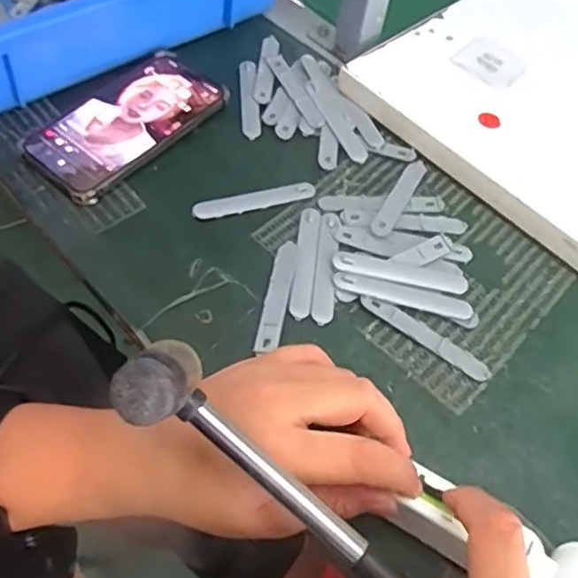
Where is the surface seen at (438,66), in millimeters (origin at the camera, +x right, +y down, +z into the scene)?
(128, -191, 547)

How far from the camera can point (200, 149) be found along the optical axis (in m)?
0.507

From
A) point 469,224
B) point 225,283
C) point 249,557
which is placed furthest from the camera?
point 249,557

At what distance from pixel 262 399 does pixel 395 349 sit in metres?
0.135

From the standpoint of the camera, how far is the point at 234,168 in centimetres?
49.6

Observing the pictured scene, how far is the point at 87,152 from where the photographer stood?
1.577ft

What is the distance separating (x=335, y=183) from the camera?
50.5cm

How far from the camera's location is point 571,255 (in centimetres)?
46.4

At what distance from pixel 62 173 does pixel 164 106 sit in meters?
0.103

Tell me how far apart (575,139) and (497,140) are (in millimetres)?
66

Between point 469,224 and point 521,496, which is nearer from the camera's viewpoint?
point 521,496

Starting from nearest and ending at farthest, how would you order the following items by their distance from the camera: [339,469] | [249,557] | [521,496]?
1. [339,469]
2. [521,496]
3. [249,557]

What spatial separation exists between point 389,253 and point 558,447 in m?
0.165

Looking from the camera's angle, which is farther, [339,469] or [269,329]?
[269,329]

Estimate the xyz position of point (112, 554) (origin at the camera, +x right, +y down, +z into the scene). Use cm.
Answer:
(-27.2, 40.9, 98.7)

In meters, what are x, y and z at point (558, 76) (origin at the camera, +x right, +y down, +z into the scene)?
(0.234, -0.185, 0.557)

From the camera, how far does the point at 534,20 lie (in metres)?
0.600

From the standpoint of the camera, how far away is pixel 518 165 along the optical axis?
0.499 meters

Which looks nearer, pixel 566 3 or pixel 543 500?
pixel 543 500

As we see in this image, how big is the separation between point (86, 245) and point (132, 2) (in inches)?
7.81

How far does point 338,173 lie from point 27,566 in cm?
34.6

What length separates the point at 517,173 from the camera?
494mm

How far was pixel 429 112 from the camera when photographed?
518 millimetres
